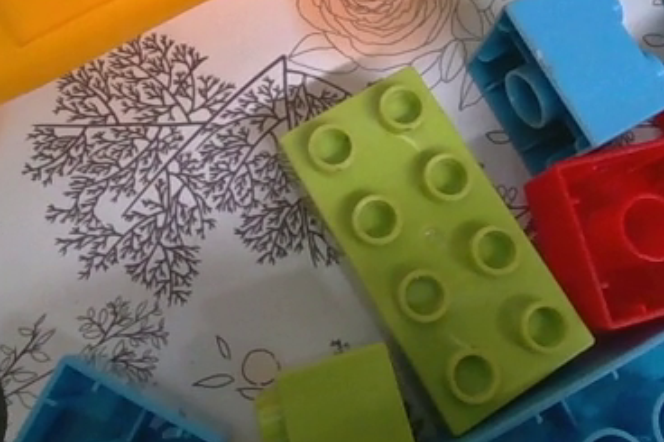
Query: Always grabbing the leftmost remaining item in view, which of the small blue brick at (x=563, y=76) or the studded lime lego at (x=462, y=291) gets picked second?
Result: the small blue brick
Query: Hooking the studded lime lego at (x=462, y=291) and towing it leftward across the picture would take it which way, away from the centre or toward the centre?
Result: toward the centre
